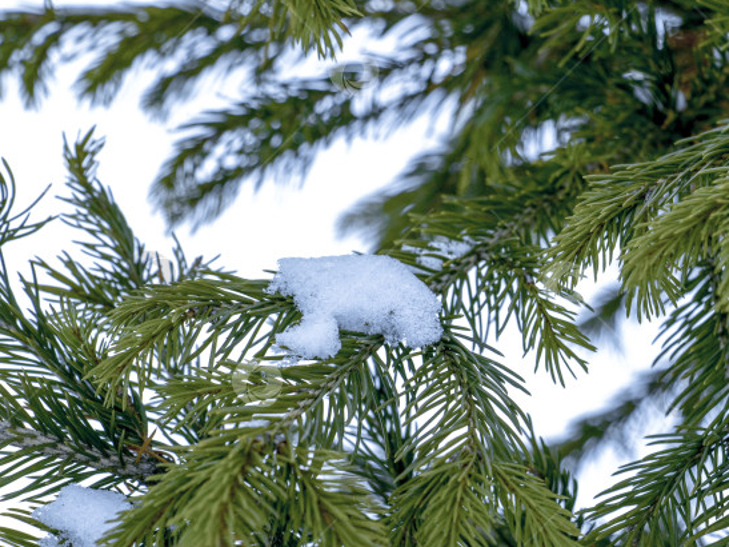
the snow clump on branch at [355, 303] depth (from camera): 31cm
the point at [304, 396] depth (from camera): 29cm
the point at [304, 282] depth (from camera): 32cm
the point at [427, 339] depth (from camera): 30cm
